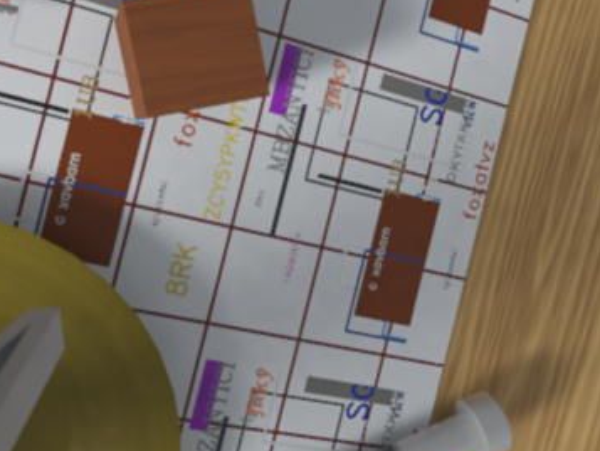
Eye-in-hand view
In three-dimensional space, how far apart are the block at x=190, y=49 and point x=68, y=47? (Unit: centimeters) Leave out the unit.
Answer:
7.2
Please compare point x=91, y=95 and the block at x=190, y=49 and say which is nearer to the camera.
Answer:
block at x=190, y=49
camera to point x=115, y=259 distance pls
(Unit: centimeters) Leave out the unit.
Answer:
33.0
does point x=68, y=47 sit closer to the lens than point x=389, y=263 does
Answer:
yes
